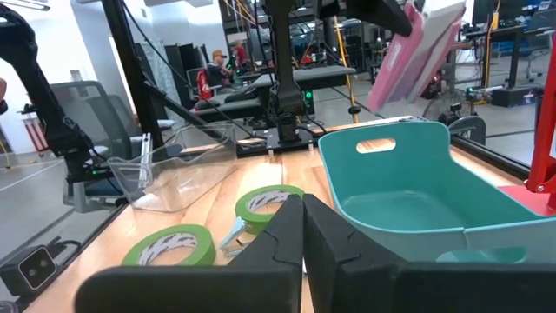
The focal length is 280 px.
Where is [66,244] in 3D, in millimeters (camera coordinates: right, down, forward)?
(-333, 137, 441)

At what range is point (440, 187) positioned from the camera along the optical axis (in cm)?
40.8

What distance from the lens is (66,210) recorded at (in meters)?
2.707

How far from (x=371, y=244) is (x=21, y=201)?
13.775 ft

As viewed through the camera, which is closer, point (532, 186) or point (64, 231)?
point (532, 186)

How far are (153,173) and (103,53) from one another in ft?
16.502

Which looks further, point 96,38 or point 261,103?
point 96,38

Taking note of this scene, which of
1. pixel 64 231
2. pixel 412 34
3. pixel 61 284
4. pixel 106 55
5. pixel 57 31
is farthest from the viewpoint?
pixel 106 55

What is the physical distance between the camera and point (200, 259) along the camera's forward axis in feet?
1.174

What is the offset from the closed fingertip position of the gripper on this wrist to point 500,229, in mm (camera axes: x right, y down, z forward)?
(135, 28, 72)

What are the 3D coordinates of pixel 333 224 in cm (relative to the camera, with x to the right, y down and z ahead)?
(1.6, 1.8, 7.8)

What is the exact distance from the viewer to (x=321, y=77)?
1.208m

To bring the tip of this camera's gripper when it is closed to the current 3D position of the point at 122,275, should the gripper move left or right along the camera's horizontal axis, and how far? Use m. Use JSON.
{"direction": "left", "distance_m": 0.029}

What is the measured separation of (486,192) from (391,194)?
160 mm

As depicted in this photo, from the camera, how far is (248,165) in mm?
713

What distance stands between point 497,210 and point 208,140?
64.3 centimetres

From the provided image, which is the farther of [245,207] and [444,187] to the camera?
[245,207]

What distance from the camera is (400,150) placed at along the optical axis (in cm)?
43.9

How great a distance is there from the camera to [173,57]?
187.65 inches

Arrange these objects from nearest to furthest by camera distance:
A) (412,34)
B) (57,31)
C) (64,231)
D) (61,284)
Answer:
(412,34)
(61,284)
(64,231)
(57,31)

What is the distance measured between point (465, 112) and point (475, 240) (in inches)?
116.94

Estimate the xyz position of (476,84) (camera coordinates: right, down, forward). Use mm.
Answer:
(3152, -1162, 4408)

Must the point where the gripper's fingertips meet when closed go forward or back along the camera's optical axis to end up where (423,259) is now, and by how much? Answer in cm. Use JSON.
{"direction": "forward", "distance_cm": 8.6}

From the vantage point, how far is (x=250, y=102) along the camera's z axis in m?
1.301

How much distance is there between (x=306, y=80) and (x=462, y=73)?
185.12 inches

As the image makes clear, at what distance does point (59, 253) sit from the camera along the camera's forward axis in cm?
42.0

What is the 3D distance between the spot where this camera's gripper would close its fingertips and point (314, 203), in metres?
0.014
